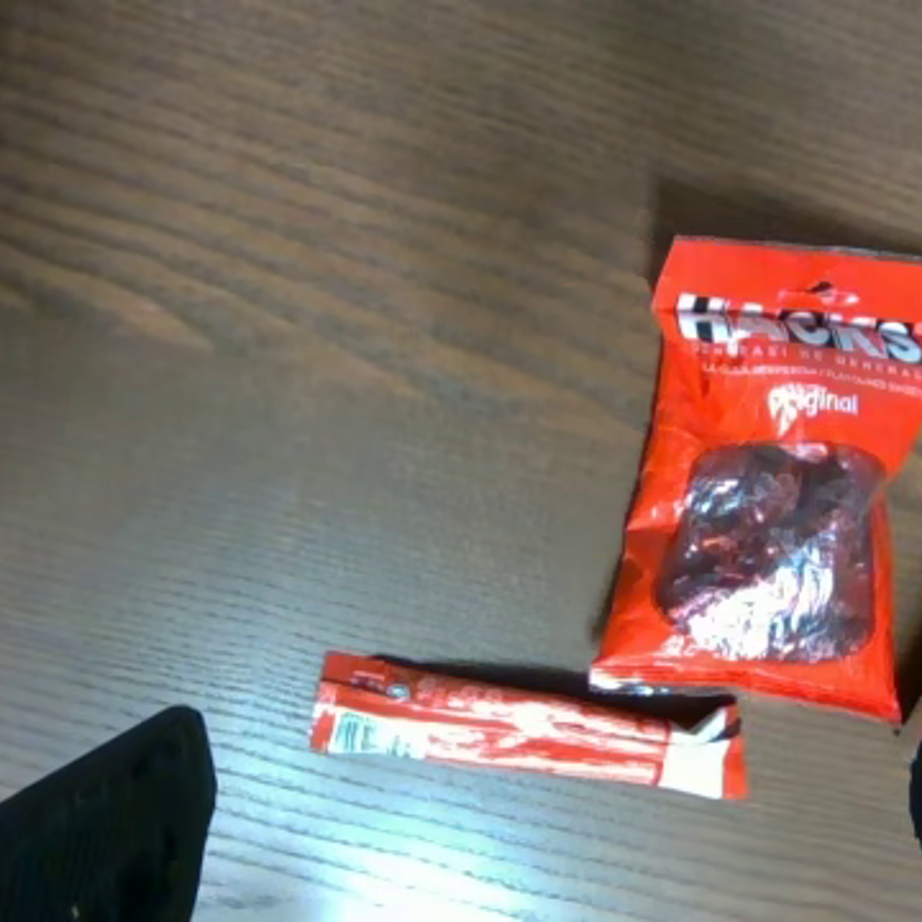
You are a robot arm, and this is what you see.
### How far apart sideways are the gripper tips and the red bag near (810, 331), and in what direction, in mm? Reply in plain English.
Measured left/right from the fingertips, the red bag near (810, 331) sits 85mm to the right.

